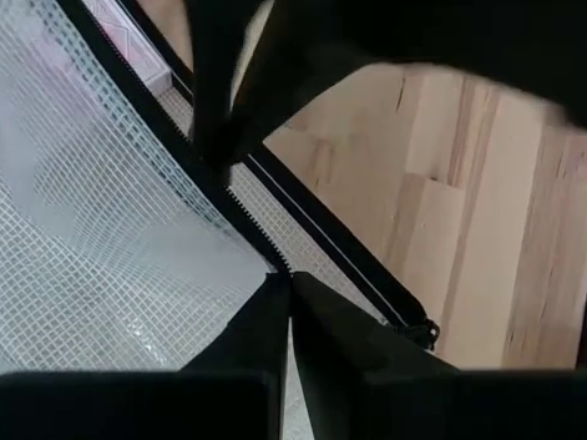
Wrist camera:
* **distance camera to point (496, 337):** 26.2 cm.
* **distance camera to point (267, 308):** 7.9 cm.
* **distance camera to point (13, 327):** 19.8 cm.
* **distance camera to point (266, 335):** 6.8 cm.
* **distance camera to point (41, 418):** 3.2 cm.
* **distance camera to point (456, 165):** 27.1 cm.
